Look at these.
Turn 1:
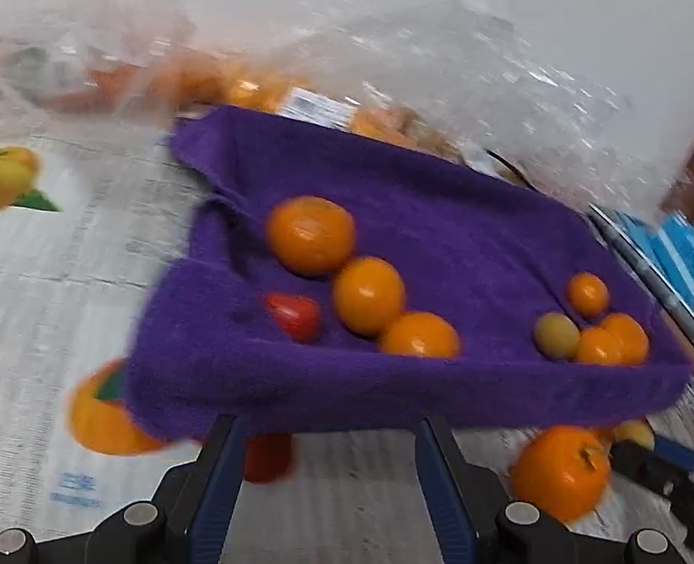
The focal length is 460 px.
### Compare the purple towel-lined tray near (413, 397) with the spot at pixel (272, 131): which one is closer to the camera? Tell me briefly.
The purple towel-lined tray near (413, 397), I think.

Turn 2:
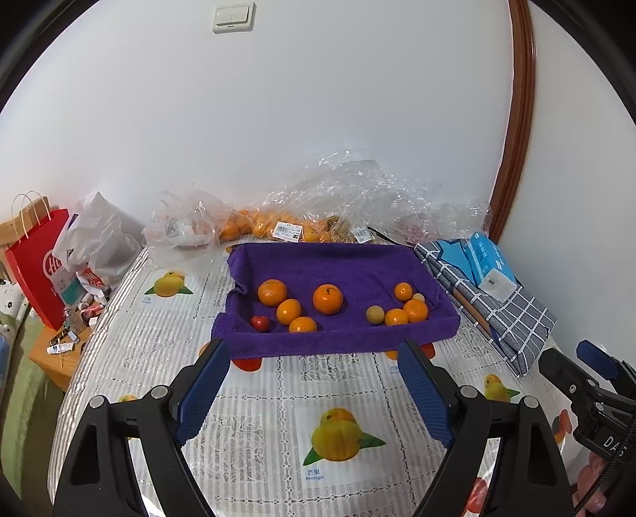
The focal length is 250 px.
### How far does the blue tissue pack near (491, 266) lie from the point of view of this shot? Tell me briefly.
Roughly 14.9 inches.

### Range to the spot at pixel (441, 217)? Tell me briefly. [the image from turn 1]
13.4 inches.

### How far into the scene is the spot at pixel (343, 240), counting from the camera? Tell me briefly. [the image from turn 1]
Estimated at 8.4 inches.

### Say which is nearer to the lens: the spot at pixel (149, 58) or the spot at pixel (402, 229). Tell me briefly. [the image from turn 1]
The spot at pixel (149, 58), by the look of it.

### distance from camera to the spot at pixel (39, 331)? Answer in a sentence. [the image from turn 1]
It's 5.7 inches away.

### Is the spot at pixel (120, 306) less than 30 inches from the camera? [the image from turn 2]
Yes

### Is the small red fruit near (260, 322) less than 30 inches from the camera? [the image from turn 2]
Yes

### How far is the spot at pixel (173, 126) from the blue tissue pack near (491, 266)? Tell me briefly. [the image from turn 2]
Estimated: 28.9 inches.

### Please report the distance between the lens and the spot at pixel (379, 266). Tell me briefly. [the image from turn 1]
Looks like 7.9 inches.

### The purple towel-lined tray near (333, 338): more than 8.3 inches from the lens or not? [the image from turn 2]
Yes

